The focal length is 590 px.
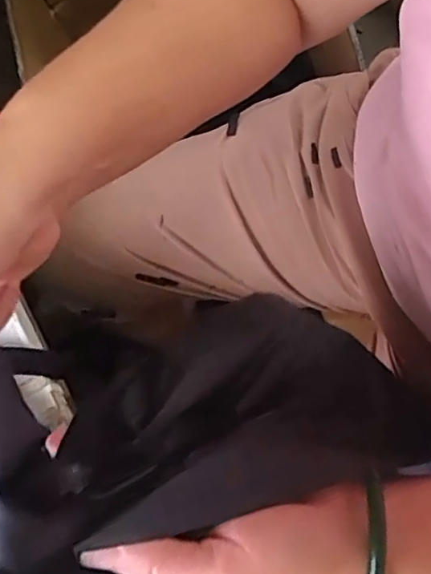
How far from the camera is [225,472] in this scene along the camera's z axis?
27.0 cm

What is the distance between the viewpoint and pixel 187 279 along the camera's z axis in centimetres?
56.8

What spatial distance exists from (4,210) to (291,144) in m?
0.327

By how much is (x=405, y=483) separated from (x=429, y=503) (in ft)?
0.051

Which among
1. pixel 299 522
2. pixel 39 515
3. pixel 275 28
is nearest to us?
pixel 39 515

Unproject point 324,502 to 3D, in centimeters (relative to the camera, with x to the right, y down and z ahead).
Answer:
(5.0, 9.6, 27.2)

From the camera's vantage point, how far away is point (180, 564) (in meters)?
0.251

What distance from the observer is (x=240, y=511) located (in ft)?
0.863

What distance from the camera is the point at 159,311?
0.640m

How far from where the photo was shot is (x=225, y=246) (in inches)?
21.40

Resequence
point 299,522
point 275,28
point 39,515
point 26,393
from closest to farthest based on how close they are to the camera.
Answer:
point 39,515 → point 299,522 → point 275,28 → point 26,393

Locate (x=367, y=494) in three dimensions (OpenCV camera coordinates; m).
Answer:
(0.074, 0.099, 0.287)

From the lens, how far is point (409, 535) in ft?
0.868

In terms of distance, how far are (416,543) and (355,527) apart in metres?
0.027

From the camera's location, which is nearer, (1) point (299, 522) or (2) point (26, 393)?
(1) point (299, 522)

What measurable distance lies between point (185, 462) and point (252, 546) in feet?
0.163

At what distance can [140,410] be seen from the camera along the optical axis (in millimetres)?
282

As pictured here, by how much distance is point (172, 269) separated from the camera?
0.558 meters

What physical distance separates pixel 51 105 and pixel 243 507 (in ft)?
0.624

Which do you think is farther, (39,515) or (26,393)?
(26,393)

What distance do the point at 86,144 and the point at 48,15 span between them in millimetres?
829

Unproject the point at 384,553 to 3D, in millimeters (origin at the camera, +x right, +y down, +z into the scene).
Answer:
(76, 117, 267)
